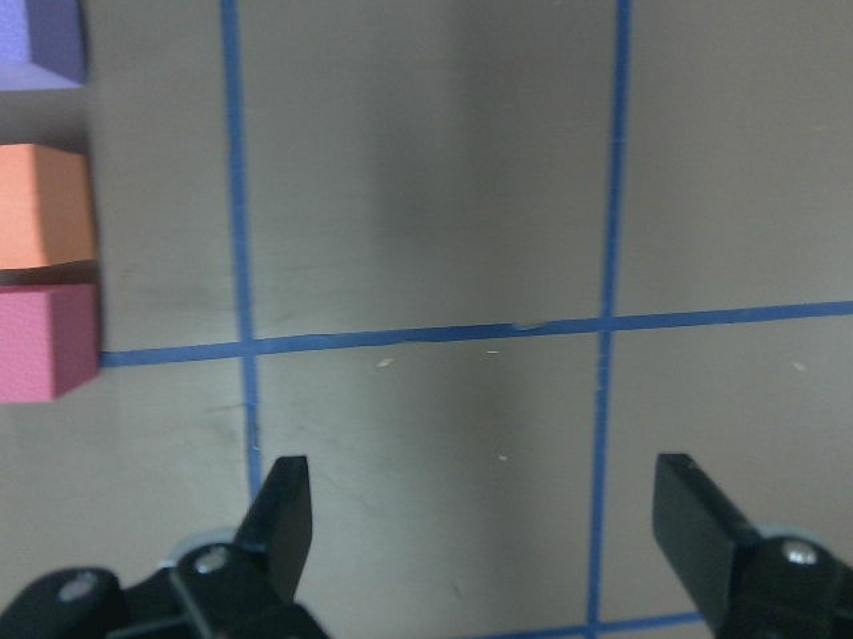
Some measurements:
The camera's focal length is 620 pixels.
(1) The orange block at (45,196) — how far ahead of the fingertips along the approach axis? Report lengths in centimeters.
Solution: 17.7 centimeters
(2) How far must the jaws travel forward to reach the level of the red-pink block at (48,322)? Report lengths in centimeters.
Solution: 16.7 centimeters
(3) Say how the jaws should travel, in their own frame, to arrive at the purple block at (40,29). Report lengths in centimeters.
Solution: left 21.0 centimeters / up 14.7 centimeters / forward 17.4 centimeters
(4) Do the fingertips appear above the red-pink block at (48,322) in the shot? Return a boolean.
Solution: false
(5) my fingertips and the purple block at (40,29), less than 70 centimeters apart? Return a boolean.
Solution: true
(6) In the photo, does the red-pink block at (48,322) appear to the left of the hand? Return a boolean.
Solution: true
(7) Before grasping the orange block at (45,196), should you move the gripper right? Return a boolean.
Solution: false
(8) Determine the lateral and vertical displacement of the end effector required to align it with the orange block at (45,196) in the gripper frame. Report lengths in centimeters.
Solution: left 21.9 centimeters / up 6.6 centimeters
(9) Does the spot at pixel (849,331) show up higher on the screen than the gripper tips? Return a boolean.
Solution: true
